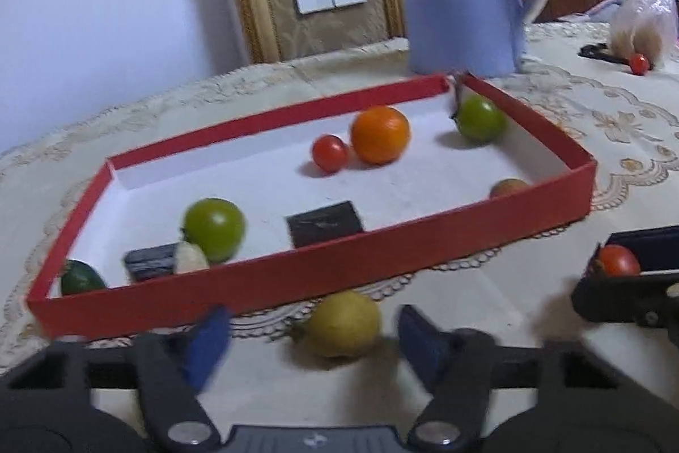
To pan the camera from the small red tomato seen at (327, 151) toward the green tomato seen at (214, 222), which way should it not turn, left or right? Format: JSON
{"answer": "right"}
To slide the green tomato seen at (214, 222) to the nearest side edge of the photo, which way should it move, right or left? Format: JSON
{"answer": "left"}
Splitting the image down the middle, would the left piece hold less or more of the plastic bag seen at (643, 25) than the right piece? Format: JSON
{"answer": "less"}
